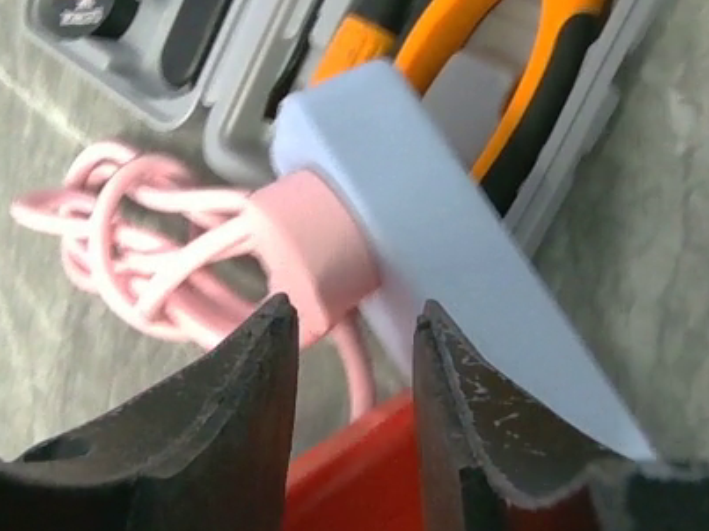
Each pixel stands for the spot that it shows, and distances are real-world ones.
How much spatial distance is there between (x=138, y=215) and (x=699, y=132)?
0.682 ft

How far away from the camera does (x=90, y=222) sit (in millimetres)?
281

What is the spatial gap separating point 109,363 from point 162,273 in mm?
83

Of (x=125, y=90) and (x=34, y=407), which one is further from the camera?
(x=34, y=407)

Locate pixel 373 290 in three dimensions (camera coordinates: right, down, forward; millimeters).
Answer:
(5, 6, 195)

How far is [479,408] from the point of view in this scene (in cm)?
9.1

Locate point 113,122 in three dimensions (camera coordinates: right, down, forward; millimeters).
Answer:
(-102, -61, 325)

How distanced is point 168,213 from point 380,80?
0.136 m

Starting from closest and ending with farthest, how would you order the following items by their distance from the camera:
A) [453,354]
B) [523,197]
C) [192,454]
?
[192,454] → [453,354] → [523,197]

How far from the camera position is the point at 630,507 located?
3.3cm

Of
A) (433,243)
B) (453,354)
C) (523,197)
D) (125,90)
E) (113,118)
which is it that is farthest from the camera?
(113,118)

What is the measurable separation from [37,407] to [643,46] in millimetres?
286

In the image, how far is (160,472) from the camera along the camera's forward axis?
0.068 meters

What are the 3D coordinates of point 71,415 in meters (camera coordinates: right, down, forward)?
(-0.120, 0.063, 0.330)

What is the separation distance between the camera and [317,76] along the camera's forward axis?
0.774ft

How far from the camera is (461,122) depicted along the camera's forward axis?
21.2cm

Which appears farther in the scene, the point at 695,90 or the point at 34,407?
the point at 34,407

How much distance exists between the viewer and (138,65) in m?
0.305

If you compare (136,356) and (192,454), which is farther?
(136,356)

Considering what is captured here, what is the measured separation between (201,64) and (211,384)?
0.193 m

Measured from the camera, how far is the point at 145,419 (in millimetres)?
87

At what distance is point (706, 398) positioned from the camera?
0.635ft

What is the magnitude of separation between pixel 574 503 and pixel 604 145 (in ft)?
0.626
